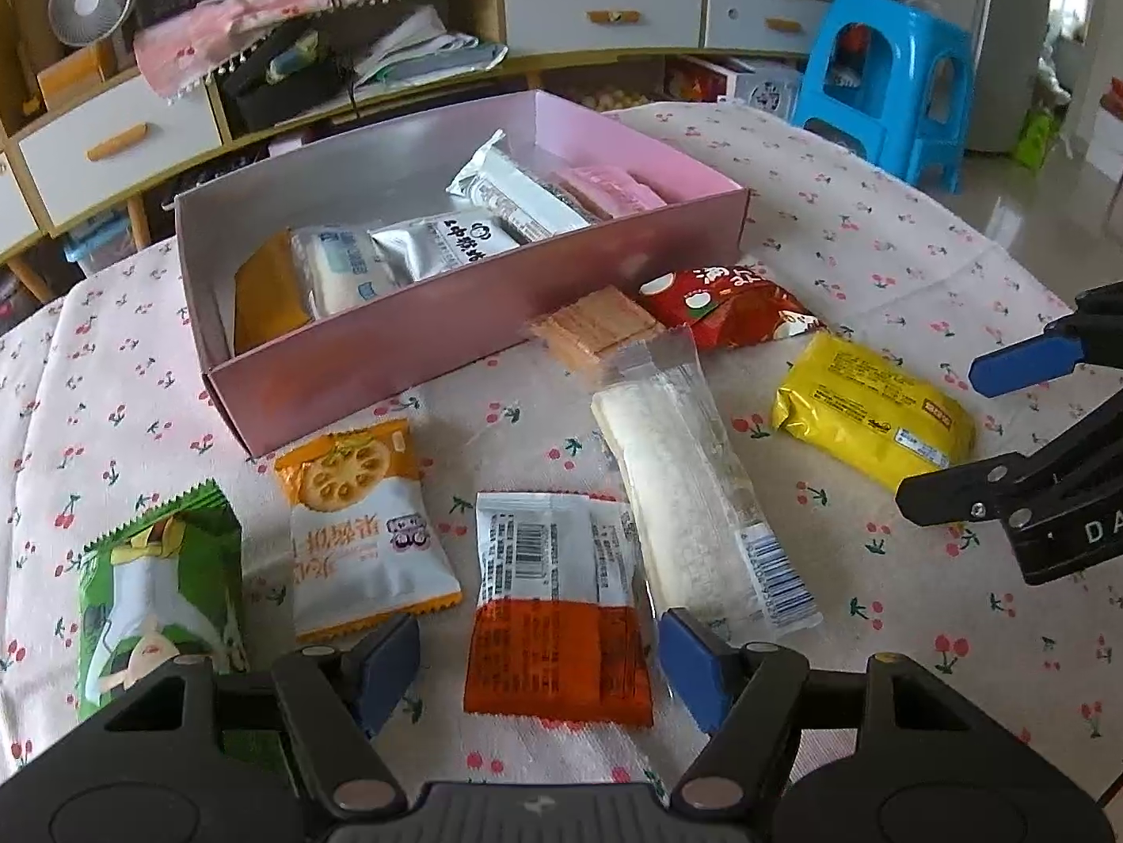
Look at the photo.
Operator: If the camera rolled a half turn around its lens axis, which side of the image would the green packet at <161, 584> be on, left or right?
Robot: Right.
Operator: Turn this picture upside down. Is the green packet at <161, 584> then on the right or left of the orange cracker packet at <557, 648>?
Robot: Right.
Operator: If I pad the canvas so the orange-and-white packet at <372, 559> ends up centred, which side needs no padding, left or right?
Robot: Right.
